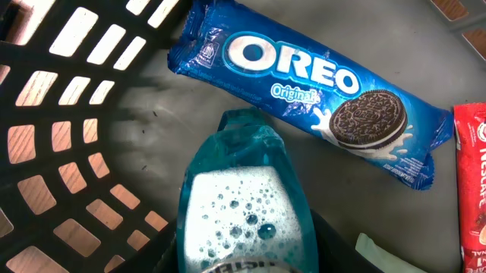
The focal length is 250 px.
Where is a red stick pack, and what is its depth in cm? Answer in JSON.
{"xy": [469, 113], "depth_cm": 17.5}
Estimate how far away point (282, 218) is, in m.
0.069
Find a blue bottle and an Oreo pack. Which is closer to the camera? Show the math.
Blue bottle: pixel (245, 220), depth ~ 6.7 cm
Oreo pack: pixel (238, 51), depth ~ 15.4 cm
Depths: 6.7 < 15.4
Answer: blue bottle
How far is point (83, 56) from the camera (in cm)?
12.5
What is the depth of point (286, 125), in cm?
18.7
